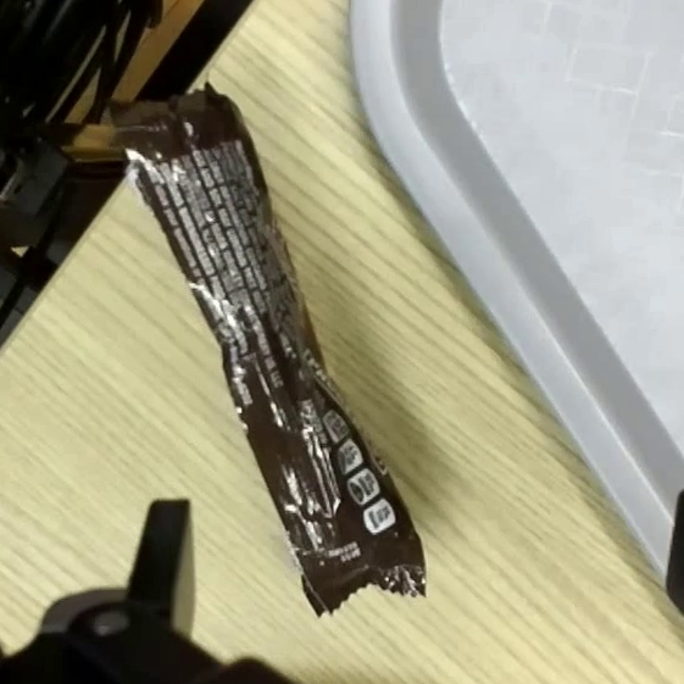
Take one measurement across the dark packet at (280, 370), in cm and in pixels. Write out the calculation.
Actual size ≈ 12.7 cm
Edges: (167, 102), (370, 583)
Apparent size = √((370 − 167)² + (583 − 102)²) = 522 px
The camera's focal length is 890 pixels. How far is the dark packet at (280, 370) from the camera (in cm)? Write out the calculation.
Depth = focal length × actual size / apparent size = 890 × 12.7 / 522 = 21.7 cm
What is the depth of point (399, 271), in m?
0.23
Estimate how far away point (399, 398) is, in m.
0.24
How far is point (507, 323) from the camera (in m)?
0.21
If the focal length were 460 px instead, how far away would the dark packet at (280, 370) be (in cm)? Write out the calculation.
Depth = focal length × actual size / apparent size = 460 × 12.7 / 522 = 11.2 cm
